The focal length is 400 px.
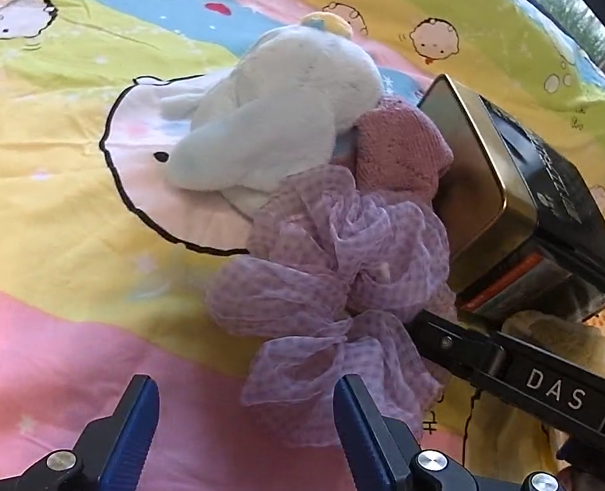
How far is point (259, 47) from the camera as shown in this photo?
6.49 inches

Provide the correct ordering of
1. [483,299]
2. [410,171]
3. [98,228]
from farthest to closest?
[483,299], [410,171], [98,228]

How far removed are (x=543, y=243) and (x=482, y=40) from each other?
1.562 feet

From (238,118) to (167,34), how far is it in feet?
0.537

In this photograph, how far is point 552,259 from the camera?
0.591 ft

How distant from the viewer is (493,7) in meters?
0.480

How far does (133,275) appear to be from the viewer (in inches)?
5.99

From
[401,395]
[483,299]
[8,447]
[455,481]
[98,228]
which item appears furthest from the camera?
[483,299]

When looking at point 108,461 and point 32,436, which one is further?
point 32,436

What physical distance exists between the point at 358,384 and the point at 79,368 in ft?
0.309

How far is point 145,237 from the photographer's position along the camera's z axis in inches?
6.48

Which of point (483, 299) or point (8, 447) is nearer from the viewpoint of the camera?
point (8, 447)

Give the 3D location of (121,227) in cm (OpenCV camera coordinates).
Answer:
(-7.7, -0.9, 16.1)

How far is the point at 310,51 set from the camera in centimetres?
15.8

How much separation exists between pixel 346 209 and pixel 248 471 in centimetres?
10.6

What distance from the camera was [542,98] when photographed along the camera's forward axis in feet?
1.790

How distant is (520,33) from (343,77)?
54.0 centimetres

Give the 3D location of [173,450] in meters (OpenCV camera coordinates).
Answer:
(-0.044, 0.072, 0.122)

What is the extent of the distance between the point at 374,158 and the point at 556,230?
99 millimetres

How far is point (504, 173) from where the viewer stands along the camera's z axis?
6.80 inches

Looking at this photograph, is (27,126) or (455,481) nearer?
(455,481)

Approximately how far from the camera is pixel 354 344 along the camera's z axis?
13.9 centimetres

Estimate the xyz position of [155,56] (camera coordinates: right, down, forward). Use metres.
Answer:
(-0.094, -0.130, 0.238)
